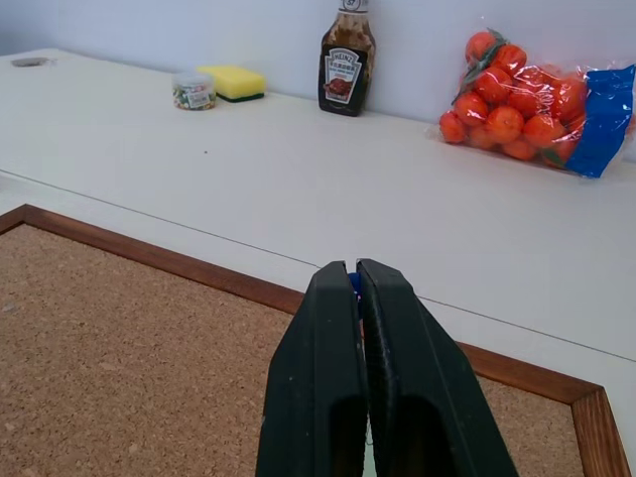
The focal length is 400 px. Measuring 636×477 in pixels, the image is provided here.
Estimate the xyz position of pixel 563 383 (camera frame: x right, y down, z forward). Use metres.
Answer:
(0.127, 0.075, 0.205)

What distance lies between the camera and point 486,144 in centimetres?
50.5

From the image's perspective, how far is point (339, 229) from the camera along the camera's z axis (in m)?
0.329

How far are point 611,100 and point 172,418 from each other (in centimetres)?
52.9

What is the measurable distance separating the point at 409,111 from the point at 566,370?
0.460 m

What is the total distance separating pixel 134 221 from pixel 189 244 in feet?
0.182

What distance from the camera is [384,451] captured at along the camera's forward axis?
6.5cm

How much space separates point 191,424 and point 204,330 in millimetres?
55

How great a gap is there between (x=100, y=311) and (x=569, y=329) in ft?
0.955

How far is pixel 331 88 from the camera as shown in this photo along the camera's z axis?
57.7 cm

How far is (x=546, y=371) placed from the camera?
211 millimetres

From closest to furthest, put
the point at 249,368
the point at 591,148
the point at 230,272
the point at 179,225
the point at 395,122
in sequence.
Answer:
the point at 249,368
the point at 230,272
the point at 179,225
the point at 591,148
the point at 395,122

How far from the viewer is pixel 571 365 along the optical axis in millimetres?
233

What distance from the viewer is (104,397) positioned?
0.180 m

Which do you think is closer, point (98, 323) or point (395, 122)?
point (98, 323)

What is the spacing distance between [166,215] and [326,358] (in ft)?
0.949

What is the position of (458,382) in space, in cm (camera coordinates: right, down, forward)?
(2.2, 2.3, 6.3)

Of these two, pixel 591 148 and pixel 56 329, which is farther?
pixel 591 148

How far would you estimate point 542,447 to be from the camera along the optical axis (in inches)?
7.04

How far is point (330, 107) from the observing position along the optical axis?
590 mm

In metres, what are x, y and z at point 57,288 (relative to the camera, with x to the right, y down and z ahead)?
(-0.157, 0.031, 0.235)

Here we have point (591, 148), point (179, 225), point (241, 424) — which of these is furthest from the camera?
point (591, 148)
